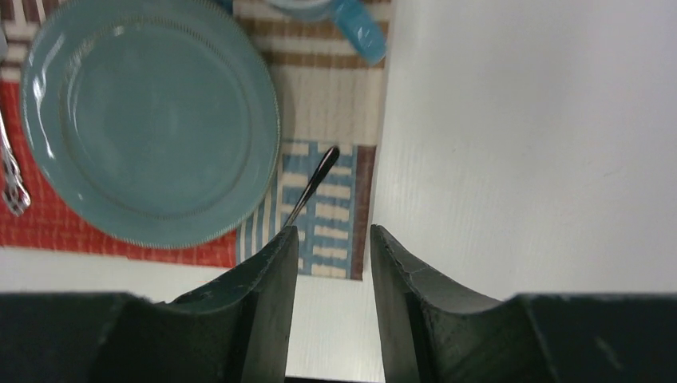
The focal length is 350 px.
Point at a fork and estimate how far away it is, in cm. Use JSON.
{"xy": [15, 195], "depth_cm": 32.4}
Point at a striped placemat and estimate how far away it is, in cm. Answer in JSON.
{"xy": [330, 88], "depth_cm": 29.4}
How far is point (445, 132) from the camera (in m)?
0.301
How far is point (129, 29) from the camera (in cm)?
27.8
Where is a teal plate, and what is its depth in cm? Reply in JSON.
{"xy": [151, 116], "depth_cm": 29.8}
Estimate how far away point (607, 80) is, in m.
0.287
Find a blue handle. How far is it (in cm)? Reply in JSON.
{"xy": [360, 29], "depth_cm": 20.3}
